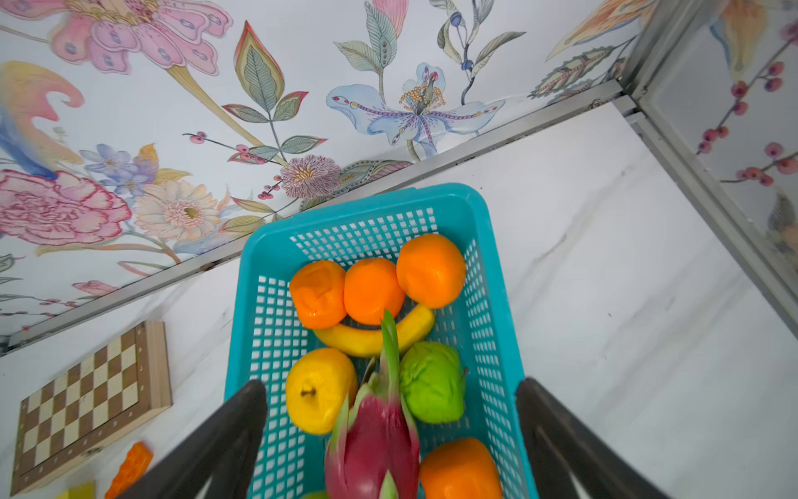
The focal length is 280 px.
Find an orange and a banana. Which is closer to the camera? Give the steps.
Orange: pixel (430, 264), depth ≈ 27.6 cm
Banana: pixel (355, 342), depth ≈ 31.3 cm
Comparison: 27.6 < 31.3
Closer: orange
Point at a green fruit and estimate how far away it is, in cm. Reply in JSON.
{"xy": [430, 369], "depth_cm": 25.7}
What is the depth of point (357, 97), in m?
0.33
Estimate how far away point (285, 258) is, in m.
0.34
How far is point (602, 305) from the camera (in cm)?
29.1
